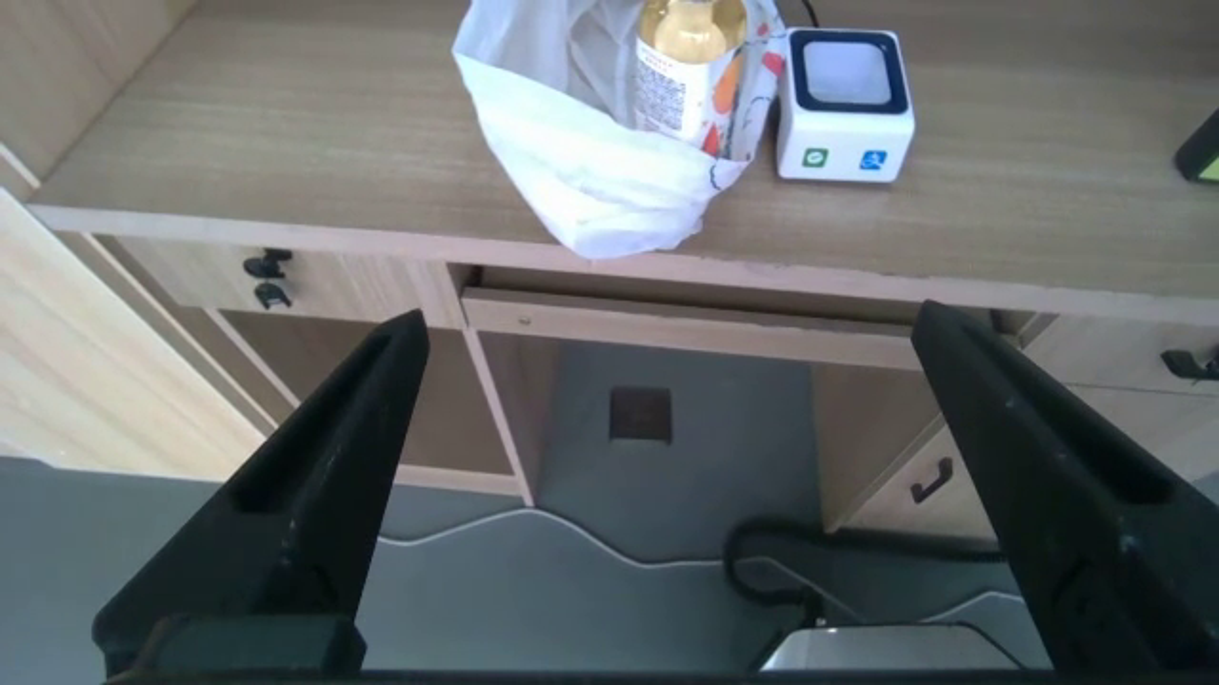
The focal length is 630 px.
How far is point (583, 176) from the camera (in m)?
0.410
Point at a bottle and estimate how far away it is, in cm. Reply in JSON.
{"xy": [692, 29], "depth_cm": 37.0}
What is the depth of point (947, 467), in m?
0.724
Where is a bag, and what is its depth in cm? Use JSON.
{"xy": [619, 187], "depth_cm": 41.5}
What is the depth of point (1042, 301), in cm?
45.6
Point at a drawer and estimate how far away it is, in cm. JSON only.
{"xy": [339, 286], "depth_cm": 55.0}
